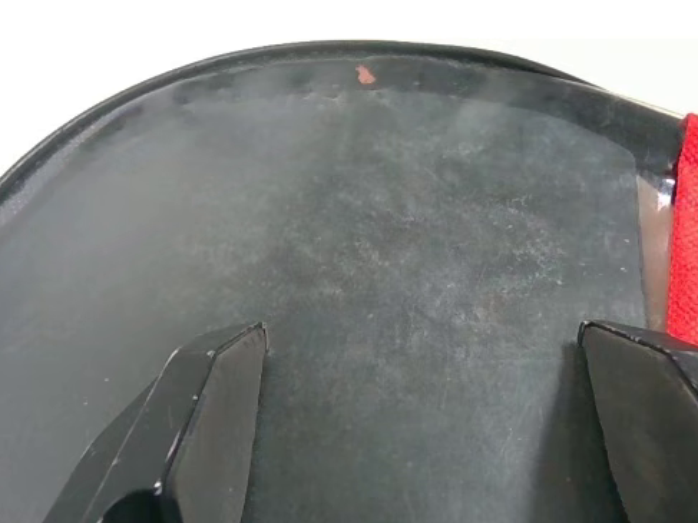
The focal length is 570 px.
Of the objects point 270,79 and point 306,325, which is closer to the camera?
point 306,325

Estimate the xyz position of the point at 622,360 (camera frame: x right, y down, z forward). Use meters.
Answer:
(0.045, 0.016, 0.090)

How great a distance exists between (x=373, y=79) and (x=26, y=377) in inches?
4.89

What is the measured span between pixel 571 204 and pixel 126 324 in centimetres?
10.6

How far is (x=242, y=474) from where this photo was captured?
0.290 ft

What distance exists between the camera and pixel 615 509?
0.089 meters

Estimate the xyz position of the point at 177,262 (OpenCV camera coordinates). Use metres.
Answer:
(-0.039, 0.000, 0.132)

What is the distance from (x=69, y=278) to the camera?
13.0 cm

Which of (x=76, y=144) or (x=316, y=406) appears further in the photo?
(x=76, y=144)

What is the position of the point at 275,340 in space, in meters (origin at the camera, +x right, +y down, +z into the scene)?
(-0.015, 0.016, 0.117)

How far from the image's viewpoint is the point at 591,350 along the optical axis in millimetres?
104

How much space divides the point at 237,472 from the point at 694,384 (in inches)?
2.59

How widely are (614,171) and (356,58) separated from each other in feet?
0.288

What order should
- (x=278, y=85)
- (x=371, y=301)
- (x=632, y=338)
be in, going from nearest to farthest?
(x=632, y=338), (x=371, y=301), (x=278, y=85)

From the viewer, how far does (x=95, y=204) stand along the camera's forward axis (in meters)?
0.147

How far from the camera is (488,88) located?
0.556 feet

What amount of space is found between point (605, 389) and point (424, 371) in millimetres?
33

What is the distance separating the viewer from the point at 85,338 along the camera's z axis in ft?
0.389

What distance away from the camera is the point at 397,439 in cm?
10.0

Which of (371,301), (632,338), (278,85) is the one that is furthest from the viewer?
(278,85)

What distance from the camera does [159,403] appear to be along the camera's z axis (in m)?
0.070

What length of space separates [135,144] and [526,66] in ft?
0.382

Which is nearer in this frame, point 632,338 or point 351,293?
point 632,338
